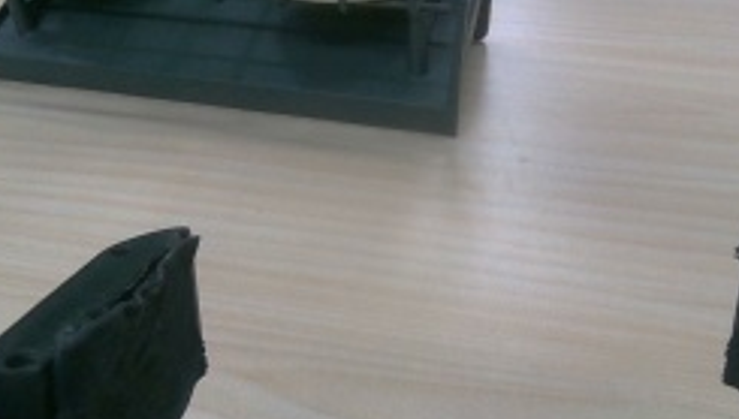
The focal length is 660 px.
Operator: How far is the point at (478, 242) to the spot seen at (230, 46)?
Robot: 14.8 centimetres.
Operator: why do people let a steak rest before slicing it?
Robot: resting helps the meat hold on to more of its juices when you cut it.
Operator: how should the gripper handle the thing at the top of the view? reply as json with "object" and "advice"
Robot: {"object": "dark object with a flat base and upright parts", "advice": "get a fuller view of it first, then approach slowly and avoid knocking the upright parts"}
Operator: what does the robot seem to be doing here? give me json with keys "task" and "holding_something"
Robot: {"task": "unclear, maybe moving toward or away from the dark flat-based thing at the top", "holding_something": false}
Operator: What's the depth to the spot seen at (230, 46)?
Robot: 29.3 centimetres.
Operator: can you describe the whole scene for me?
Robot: a gripper with dark, rough-edged fingers is open over a pale surface with a wood-grain look. at the top there's part of a dark object with a flat base and some upright parts, cut off by the edge of the photo. the space between the fingers is empty.
